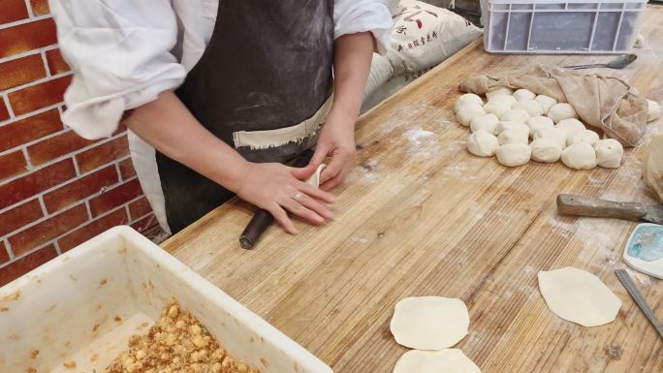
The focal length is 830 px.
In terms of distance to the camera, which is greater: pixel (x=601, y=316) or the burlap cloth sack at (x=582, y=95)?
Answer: The burlap cloth sack at (x=582, y=95) is further.
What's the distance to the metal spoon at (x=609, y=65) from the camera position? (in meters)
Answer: It's 2.132 m away.
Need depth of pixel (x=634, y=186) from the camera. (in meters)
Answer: Somewhere near 1.682 m.
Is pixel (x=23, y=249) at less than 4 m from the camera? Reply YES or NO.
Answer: YES
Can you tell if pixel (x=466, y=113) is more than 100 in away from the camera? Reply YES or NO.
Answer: NO
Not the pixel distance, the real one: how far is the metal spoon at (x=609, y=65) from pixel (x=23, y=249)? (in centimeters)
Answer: Approximately 161.5 cm.
